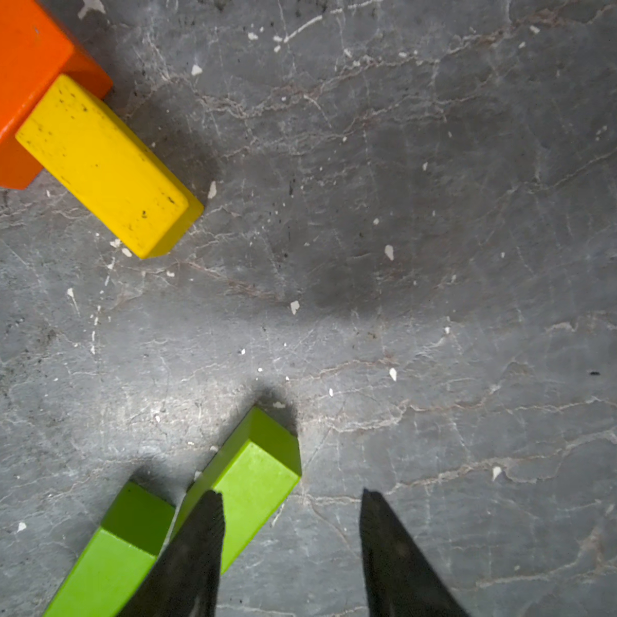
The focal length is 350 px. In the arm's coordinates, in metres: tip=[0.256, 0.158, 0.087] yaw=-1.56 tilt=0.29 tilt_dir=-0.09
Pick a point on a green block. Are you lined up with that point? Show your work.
Green block: pixel (254, 470)
Spot straight below the gripper: (296, 388)
Gap right in the picture ≈ -0.018 m
Gap up in the picture ≈ -0.022 m
Picture right, in the arm's axes = (cos(yaw), sin(yaw)) = (cos(-1.56), sin(-1.56)) = (0.011, -1.000)
Picture up, in the arm's axes = (-sin(yaw), cos(yaw)) = (1.000, 0.011)
Move = gap right × picture right + gap up × picture up = -0.018 × (0.011, -1.000) + (-0.022) × (1.000, 0.011) = (-0.022, 0.018) m
Target = tip + move = (0.256, 0.158) + (-0.022, 0.018) = (0.234, 0.176) m
Distance to move = √((-0.022)² + 0.018²) = 0.028 m
Lined up (within 0.02 m)? 0.028 ≥ 0.02, so no
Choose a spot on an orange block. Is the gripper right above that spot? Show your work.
Orange block: pixel (11, 50)
Spot straight below the gripper: (296, 388)
Gap right in the picture ≈ -0.097 m
Gap up in the picture ≈ 0.125 m
Picture right, in the arm's axes = (cos(yaw), sin(yaw)) = (cos(-1.56), sin(-1.56)) = (0.011, -1.000)
Picture up, in the arm's axes = (-sin(yaw), cos(yaw)) = (1.000, 0.011)
Move = gap right × picture right + gap up × picture up = -0.097 × (0.011, -1.000) + 0.125 × (1.000, 0.011) = (0.124, 0.098) m
Target = tip + move = (0.256, 0.158) + (0.124, 0.098) = (0.380, 0.256) m
Distance to move = √(0.124² + 0.098²) = 0.158 m
Lined up (within 0.02 m)? 0.158 ≥ 0.02, so no
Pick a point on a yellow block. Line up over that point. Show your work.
Yellow block: pixel (72, 133)
Spot straight below the gripper: (296, 388)
Gap right in the picture ≈ -0.080 m
Gap up in the picture ≈ 0.102 m
Picture right, in the arm's axes = (cos(yaw), sin(yaw)) = (cos(-1.56), sin(-1.56)) = (0.011, -1.000)
Picture up, in the arm's axes = (-sin(yaw), cos(yaw)) = (1.000, 0.011)
Move = gap right × picture right + gap up × picture up = -0.080 × (0.011, -1.000) + 0.102 × (1.000, 0.011) = (0.101, 0.081) m
Target = tip + move = (0.256, 0.158) + (0.101, 0.081) = (0.357, 0.239) m
Distance to move = √(0.101² + 0.081²) = 0.129 m
Lined up before moving (within 0.02 m)? 0.129 ≥ 0.02, so no
